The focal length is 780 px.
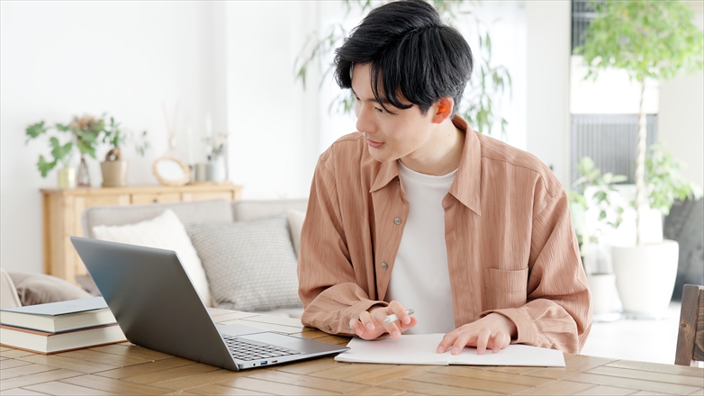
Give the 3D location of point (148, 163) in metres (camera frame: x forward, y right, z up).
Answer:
(5.36, -1.39, 0.24)

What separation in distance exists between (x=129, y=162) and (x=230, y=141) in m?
0.73

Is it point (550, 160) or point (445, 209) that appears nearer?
point (445, 209)

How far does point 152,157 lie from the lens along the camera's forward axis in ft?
17.6

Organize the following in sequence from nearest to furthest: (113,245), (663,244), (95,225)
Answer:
1. (113,245)
2. (95,225)
3. (663,244)

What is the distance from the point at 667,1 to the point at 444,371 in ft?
14.1

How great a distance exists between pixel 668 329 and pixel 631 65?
5.21ft

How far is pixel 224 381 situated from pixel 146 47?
4.70 m

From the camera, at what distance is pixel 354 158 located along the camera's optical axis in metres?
1.61

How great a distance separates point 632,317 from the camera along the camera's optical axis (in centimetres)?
485

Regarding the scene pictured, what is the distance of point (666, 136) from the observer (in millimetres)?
5418

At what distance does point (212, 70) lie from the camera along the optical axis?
5.64 metres

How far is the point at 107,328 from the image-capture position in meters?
1.33

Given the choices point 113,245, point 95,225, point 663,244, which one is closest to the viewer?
point 113,245

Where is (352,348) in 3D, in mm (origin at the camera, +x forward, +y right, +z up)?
(1221, 1, -235)

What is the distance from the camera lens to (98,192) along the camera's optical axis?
461 cm

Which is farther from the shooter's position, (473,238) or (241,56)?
(241,56)

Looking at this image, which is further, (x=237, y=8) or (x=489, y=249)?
(x=237, y=8)

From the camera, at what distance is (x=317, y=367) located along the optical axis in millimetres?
1103

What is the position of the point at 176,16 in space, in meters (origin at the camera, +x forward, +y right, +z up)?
(5.51, -1.23, 1.28)

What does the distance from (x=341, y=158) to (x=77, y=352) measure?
65cm

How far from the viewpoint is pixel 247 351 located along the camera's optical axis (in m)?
1.17

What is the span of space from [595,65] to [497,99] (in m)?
0.67
